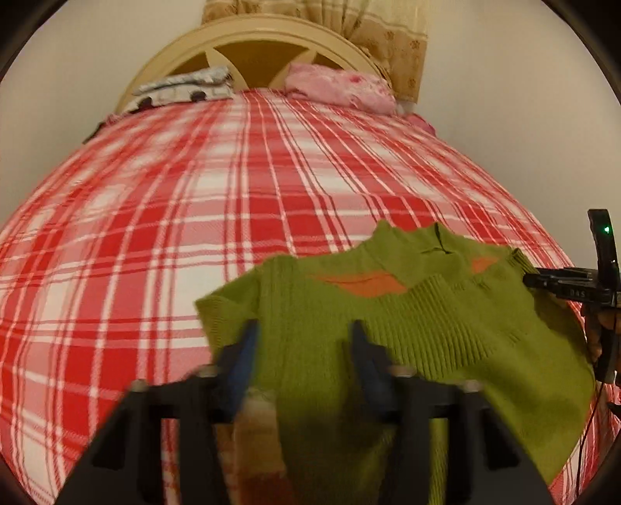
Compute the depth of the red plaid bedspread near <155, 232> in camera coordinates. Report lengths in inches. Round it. 7
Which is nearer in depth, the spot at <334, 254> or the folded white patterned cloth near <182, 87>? spot at <334, 254>
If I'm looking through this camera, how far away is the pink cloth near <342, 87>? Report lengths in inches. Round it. 32
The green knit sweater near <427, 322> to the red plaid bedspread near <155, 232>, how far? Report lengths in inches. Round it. 9
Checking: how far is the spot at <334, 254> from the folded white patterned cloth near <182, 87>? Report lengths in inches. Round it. 43
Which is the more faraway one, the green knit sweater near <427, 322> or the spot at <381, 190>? spot at <381, 190>
